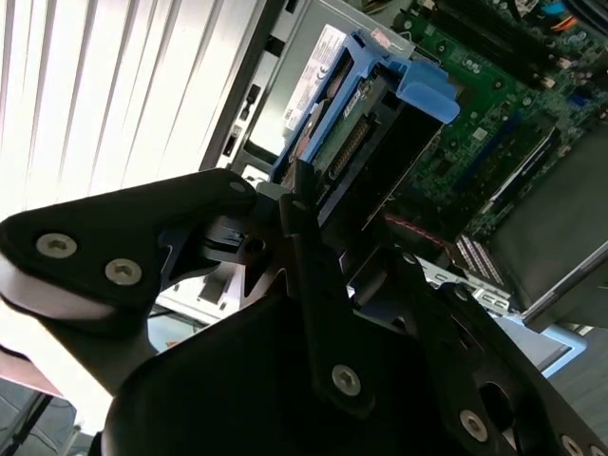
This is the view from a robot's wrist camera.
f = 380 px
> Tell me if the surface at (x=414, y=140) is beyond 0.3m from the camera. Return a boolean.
false
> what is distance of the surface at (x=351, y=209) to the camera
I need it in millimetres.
roughly 133mm
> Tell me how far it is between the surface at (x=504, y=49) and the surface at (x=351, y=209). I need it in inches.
roughly 13.7in
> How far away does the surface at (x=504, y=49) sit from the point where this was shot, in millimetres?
roughly 374mm
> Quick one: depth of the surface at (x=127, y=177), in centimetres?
roughly 49.5cm
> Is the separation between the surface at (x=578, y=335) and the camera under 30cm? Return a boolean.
false
